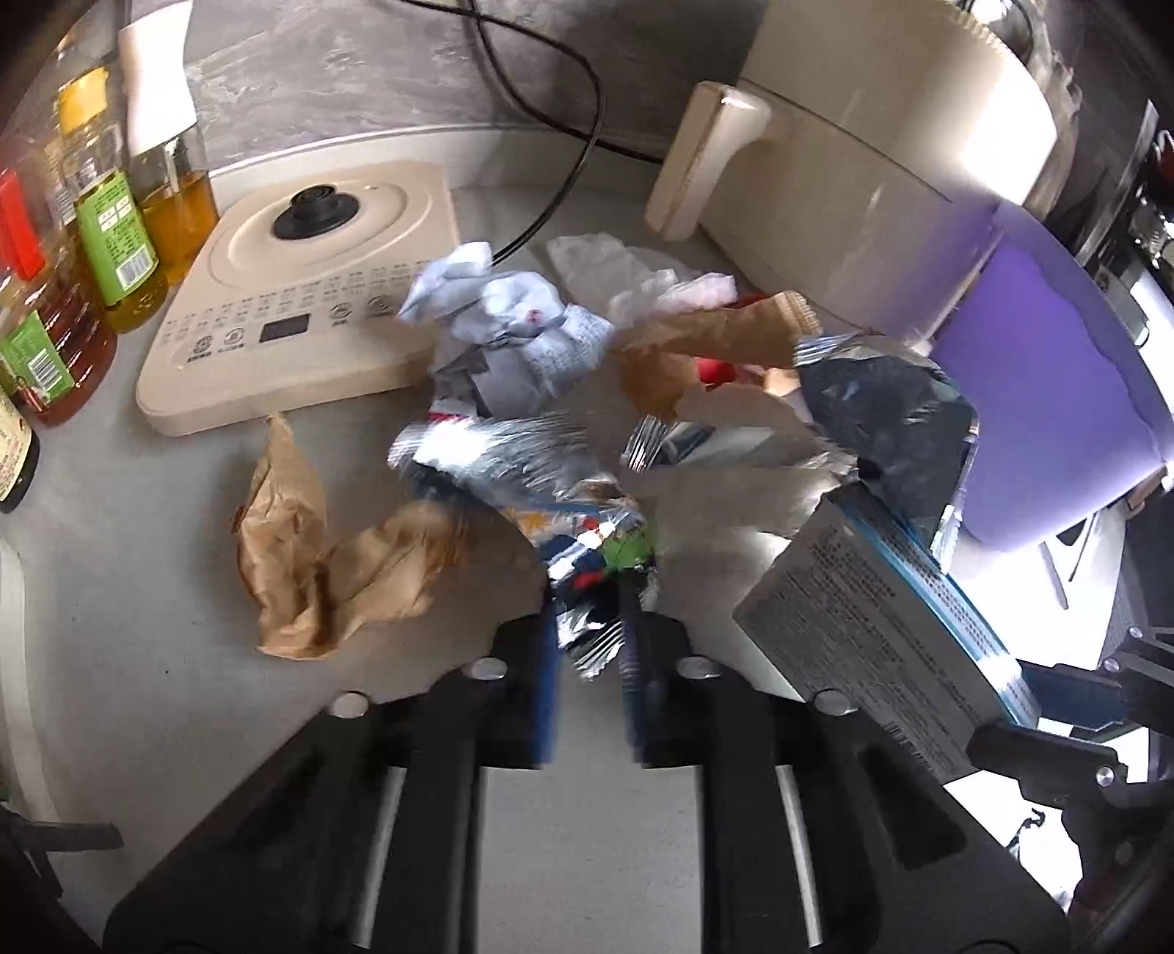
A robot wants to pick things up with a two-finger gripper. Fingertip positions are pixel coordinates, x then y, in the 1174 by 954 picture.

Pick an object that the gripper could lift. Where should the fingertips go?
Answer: [[250, 610], [481, 525]]

